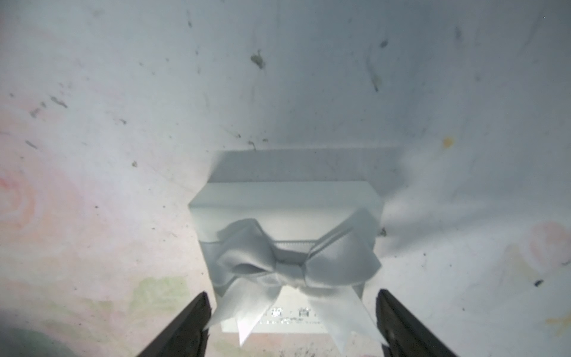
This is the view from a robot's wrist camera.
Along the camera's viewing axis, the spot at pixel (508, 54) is 7.1cm out.
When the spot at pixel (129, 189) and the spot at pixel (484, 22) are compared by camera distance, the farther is the spot at pixel (129, 189).
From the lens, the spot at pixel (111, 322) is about 13.8cm away.
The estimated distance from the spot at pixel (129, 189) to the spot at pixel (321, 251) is 9.4cm.
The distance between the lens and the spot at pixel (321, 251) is 7.7cm.
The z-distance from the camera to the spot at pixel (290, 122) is 8.2cm.
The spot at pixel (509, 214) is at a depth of 9.6cm.
